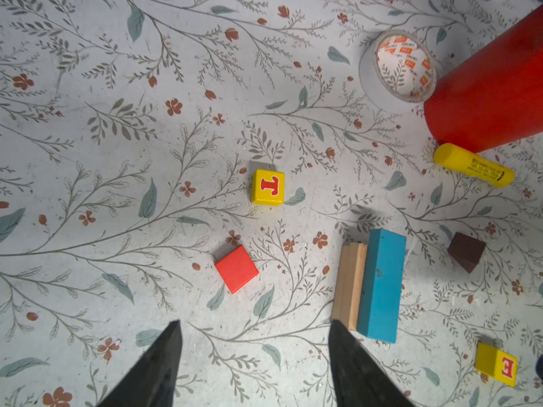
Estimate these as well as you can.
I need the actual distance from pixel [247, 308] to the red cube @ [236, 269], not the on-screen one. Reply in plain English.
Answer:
Approximately 4.1 cm.
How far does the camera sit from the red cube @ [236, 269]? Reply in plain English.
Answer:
20.5 cm, roughly.
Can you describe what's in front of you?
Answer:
Several coloured blocks, a roll of tape, a yellow cylinder and a large red object are spread over a surface with a floral pattern, with two dark gripper fingers at the bottom edge.
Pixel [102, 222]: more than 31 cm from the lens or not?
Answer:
No
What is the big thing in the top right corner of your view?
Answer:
A smooth red rounded object
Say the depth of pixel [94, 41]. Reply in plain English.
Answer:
The camera is 21.0 cm from pixel [94, 41].
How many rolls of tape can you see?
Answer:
Just one
